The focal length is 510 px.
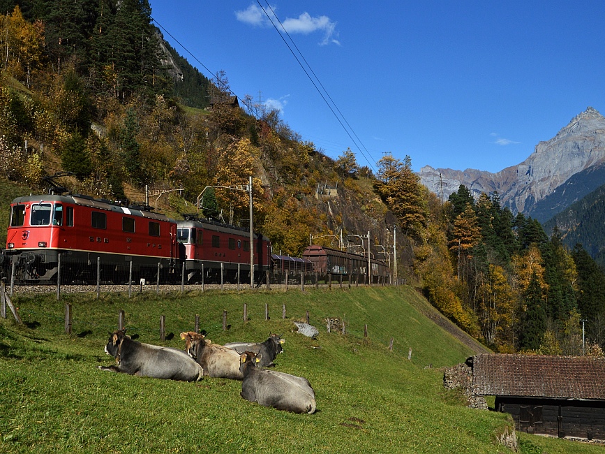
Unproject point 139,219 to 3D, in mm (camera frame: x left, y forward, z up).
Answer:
(10735, 33830, 478)

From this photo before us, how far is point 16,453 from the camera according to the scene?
263 inches

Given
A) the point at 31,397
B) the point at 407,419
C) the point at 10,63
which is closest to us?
the point at 31,397

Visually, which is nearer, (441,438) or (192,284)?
(441,438)

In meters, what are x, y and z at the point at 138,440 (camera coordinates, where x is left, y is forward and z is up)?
(2.52, 7.90, -3.28)

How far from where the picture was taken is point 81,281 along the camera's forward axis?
28.5m

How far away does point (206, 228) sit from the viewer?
40.6 m

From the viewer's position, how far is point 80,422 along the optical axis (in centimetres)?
797

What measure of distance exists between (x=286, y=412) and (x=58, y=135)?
183ft

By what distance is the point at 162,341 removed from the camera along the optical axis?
66.3ft

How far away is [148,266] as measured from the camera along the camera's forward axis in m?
35.0

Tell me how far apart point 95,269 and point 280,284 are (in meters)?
18.4

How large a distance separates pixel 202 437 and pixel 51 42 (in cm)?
8054

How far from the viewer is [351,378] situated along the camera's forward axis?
66.3 feet

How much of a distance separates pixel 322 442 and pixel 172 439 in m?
3.30

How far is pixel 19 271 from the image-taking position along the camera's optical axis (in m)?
27.2

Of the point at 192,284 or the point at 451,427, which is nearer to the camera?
the point at 451,427

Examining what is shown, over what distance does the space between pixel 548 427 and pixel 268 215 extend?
4696 centimetres

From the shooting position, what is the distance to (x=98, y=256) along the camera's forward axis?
30.0 m

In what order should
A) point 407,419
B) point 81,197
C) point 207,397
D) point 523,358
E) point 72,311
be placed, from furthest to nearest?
point 523,358 > point 81,197 > point 72,311 > point 407,419 > point 207,397

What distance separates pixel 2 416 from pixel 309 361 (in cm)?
1570

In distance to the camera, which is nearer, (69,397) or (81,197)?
(69,397)

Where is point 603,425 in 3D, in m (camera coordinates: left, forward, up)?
(-20.72, 34.66, -13.65)
